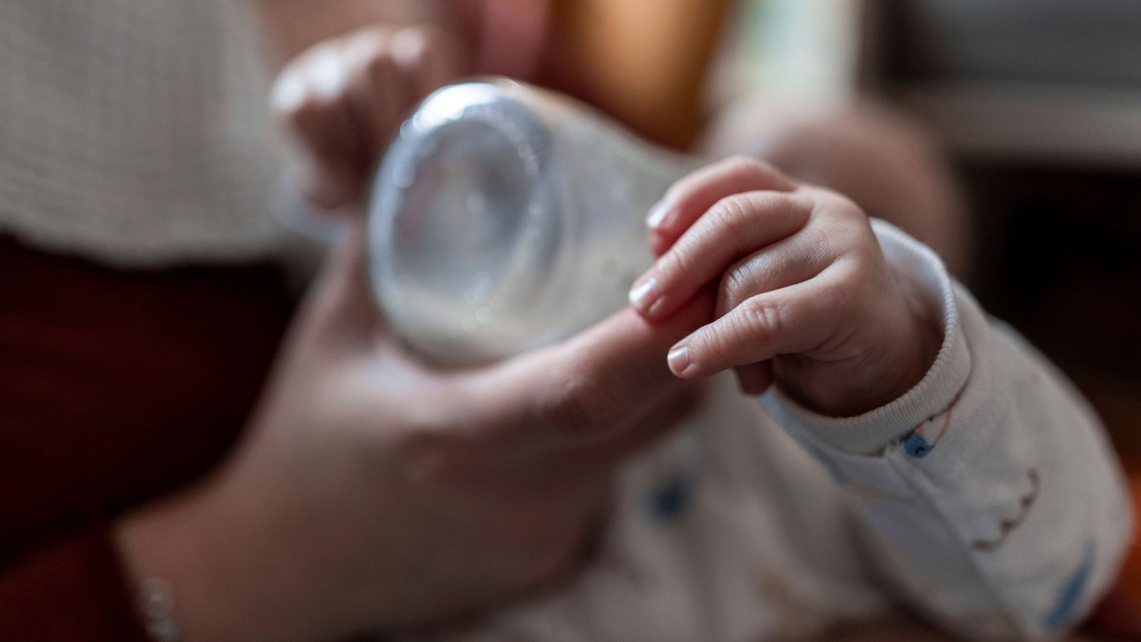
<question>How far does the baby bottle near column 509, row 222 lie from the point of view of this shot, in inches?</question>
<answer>From where the picture was taken, the baby bottle near column 509, row 222 is about 9in away.</answer>
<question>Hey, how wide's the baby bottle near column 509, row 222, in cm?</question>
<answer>In reality, the baby bottle near column 509, row 222 is 6cm wide.</answer>
